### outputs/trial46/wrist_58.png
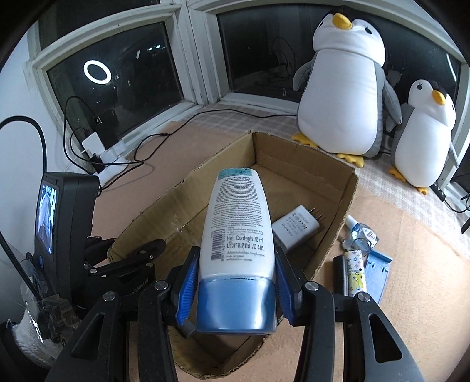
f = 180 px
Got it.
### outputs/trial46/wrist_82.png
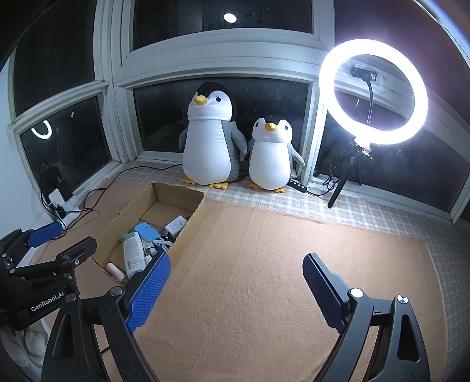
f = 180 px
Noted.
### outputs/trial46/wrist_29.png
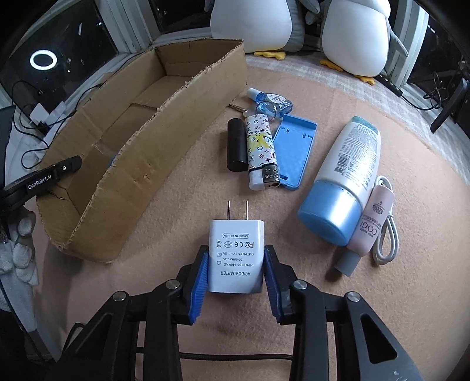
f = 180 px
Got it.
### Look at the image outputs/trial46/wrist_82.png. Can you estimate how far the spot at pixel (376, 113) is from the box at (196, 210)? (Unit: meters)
About 0.556 m

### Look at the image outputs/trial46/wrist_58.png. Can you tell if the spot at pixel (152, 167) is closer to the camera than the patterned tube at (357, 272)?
Nope

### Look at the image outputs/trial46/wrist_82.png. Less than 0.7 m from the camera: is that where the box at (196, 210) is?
Yep

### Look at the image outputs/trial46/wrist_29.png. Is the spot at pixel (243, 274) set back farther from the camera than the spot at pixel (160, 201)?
Nope

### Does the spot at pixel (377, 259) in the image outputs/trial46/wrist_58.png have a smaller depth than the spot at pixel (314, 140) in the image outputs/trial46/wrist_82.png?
Yep

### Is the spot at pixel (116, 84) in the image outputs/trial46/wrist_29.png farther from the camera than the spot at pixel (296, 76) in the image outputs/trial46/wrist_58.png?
Nope

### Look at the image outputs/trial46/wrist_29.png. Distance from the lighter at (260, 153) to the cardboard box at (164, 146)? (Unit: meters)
About 0.076 m

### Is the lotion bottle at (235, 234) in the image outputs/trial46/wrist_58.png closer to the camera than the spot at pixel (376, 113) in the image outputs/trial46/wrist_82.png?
Yep

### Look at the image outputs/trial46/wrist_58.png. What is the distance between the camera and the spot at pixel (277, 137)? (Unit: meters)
About 0.239 m

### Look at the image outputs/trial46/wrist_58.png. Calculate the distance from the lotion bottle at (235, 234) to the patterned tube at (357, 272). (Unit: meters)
About 0.157 m

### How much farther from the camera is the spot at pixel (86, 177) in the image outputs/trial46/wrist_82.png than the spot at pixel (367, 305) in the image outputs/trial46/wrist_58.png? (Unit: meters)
0.485 m

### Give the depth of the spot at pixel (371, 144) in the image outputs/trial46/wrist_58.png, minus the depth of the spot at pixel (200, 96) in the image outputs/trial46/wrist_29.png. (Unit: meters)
0.117 m

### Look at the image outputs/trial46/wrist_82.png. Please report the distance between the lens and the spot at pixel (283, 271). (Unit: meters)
About 0.331 m

